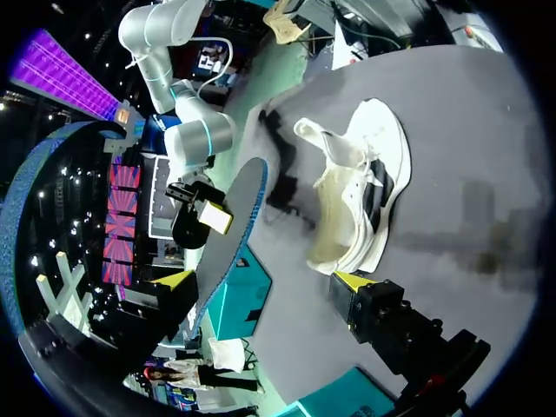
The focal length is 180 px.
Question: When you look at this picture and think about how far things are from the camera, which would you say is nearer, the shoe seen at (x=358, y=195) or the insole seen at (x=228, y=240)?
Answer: the insole

